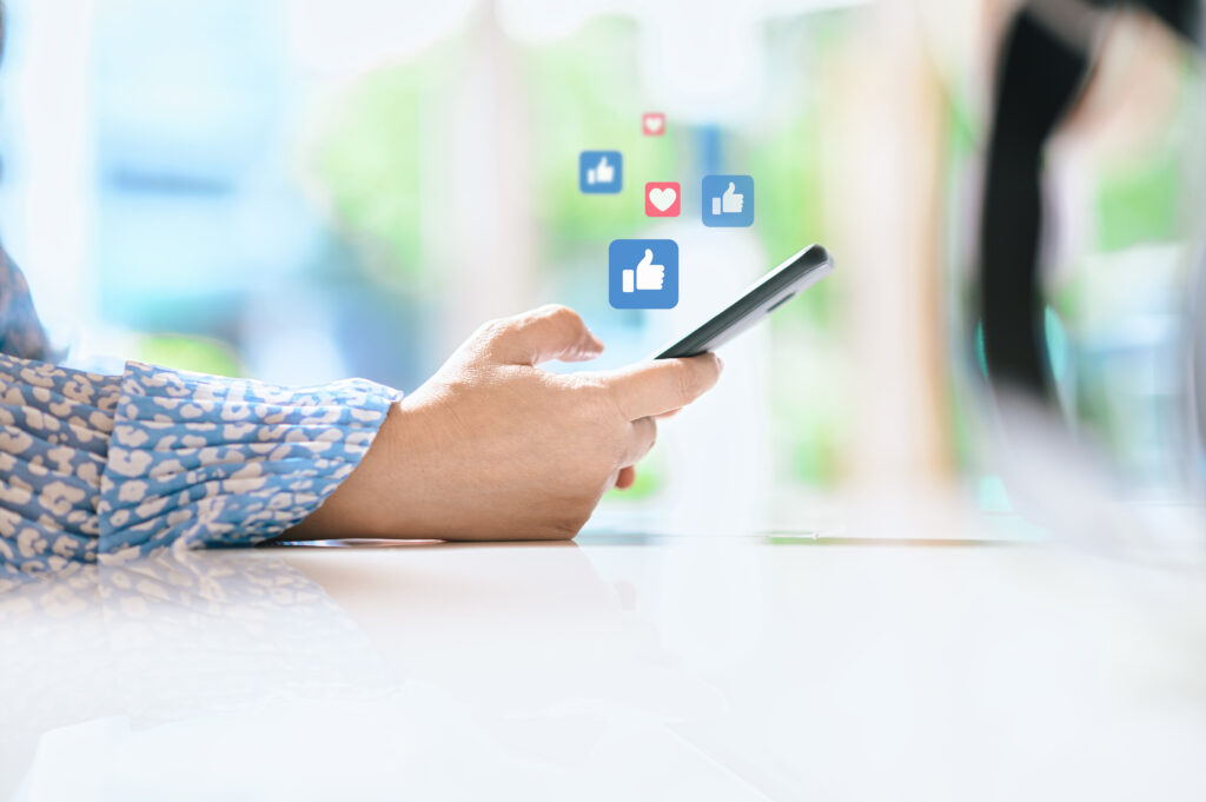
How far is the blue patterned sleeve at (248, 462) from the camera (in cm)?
113.5
